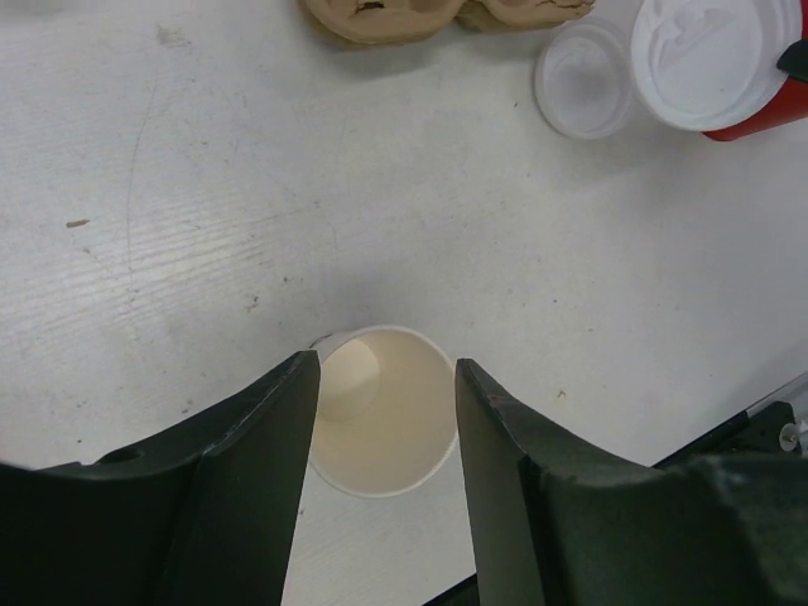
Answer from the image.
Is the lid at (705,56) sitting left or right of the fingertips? right
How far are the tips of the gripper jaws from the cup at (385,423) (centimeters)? 18
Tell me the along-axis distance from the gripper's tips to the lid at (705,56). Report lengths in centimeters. 21
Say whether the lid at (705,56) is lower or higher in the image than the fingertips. higher
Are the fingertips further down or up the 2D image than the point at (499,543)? up
